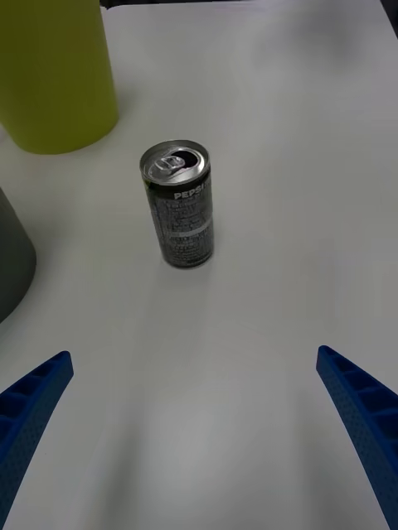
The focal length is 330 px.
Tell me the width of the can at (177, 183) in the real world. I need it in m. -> The can at (177, 183): about 0.049 m.
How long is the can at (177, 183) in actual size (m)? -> around 0.110 m
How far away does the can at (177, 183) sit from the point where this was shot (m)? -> Estimated at 0.228 m.
